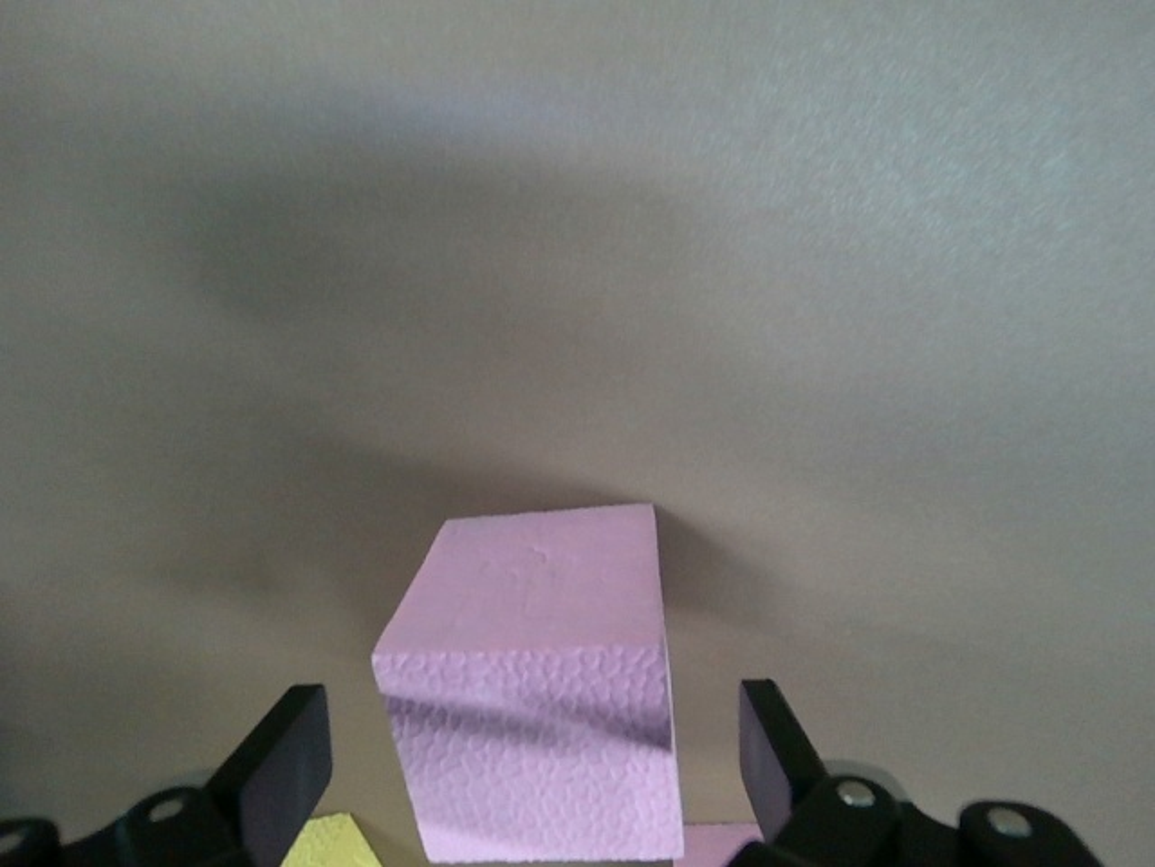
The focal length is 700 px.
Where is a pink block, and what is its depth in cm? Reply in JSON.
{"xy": [535, 696], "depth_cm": 13.6}
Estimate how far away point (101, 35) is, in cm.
16.0
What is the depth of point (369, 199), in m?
0.169
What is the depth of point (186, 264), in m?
0.178
